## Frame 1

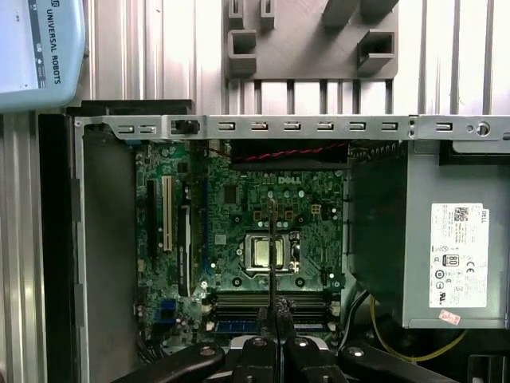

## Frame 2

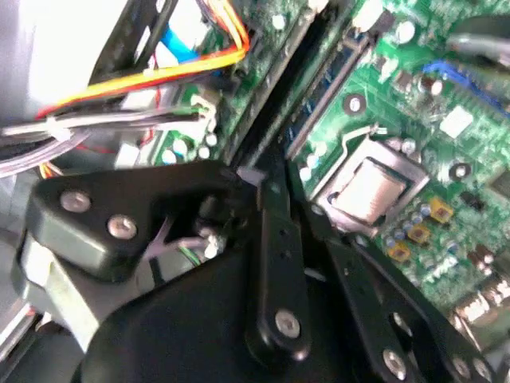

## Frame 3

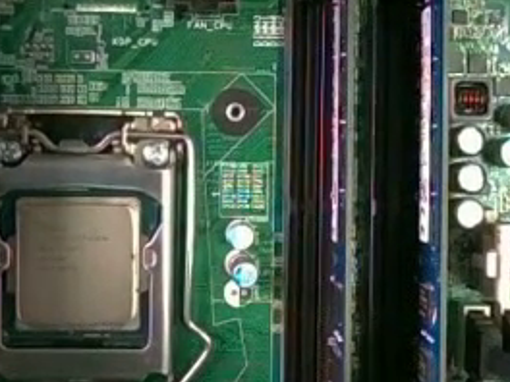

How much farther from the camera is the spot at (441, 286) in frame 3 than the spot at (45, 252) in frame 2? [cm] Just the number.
9.4
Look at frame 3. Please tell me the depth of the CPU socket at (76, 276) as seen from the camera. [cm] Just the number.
18.8
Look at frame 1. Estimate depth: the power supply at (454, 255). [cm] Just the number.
23.0
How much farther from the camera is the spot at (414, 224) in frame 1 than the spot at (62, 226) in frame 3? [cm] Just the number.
4.2
